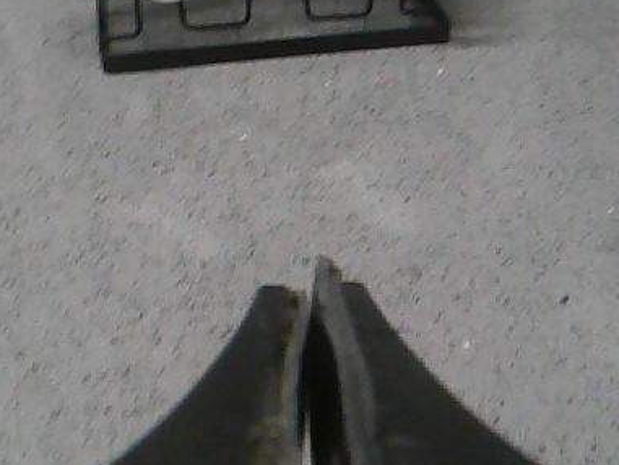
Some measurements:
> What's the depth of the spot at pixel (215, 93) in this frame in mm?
466 millimeters.
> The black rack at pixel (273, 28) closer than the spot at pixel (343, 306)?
No.
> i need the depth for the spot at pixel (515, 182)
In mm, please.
410 millimeters.
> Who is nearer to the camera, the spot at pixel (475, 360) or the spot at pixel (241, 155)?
The spot at pixel (475, 360).
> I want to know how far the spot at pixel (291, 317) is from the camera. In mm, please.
109 millimeters.
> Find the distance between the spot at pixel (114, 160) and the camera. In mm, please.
418 millimeters.
